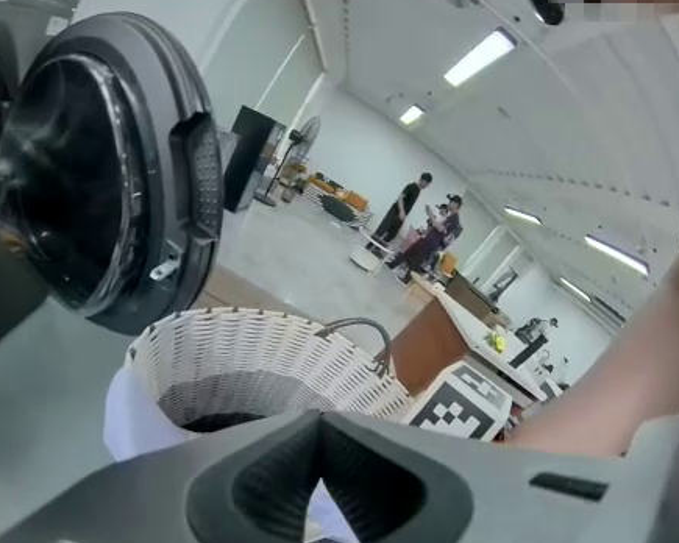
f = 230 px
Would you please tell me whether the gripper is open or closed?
The gripper looks closed, with its fingertips meeting.
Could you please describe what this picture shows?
A tilted wide-angle view from above a dark gripper shows a white woven basket with a pale liner, a large rounded black object at the left, a black-and-white patterned marker, and people standing in a large, brightly lit room behind.
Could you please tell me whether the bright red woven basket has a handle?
The woven basket is white rather than bright red, and it does have a handle.
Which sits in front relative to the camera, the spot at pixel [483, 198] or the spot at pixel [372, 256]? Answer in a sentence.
The spot at pixel [372, 256] is nearer.
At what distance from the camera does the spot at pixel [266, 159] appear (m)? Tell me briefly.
Around 2.42 m.
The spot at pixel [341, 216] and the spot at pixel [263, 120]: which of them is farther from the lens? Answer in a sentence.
I'd go with the spot at pixel [341, 216].
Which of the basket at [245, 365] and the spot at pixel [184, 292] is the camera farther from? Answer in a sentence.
The farther one is the basket at [245, 365].
